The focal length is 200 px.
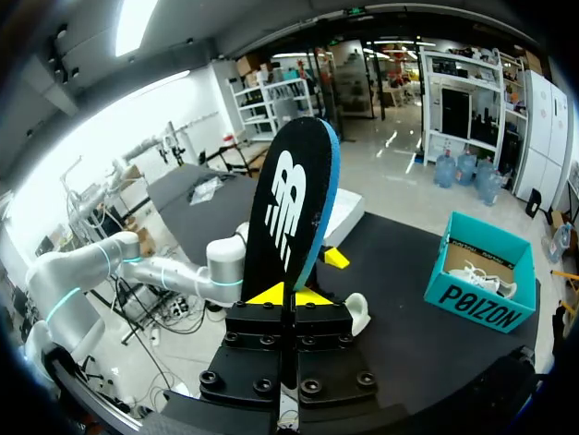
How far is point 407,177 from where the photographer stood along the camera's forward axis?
226.8 cm

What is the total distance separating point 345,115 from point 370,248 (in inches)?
223.27

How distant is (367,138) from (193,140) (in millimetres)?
4073

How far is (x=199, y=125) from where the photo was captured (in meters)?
4.15

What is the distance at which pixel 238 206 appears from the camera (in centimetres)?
114.6

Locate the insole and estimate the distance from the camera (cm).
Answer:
[289, 209], 12.3 cm

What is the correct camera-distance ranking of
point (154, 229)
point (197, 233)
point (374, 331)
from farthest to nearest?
point (154, 229), point (197, 233), point (374, 331)

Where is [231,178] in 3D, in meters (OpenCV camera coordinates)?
(-0.472, -0.313, 1.517)

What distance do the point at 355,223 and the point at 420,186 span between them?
194.8cm

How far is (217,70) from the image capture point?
148.44 inches

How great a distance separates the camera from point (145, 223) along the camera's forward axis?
307.2 centimetres

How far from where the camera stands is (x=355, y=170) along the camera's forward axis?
271.2 cm

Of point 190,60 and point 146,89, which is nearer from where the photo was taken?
point 146,89

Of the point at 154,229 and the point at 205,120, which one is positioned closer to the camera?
the point at 154,229

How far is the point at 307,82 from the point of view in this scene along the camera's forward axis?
2.87m

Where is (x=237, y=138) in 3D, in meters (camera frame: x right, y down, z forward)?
(-1.420, -2.144, 4.931)

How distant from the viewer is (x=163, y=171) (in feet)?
12.39

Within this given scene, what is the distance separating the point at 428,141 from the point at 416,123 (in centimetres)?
252.1
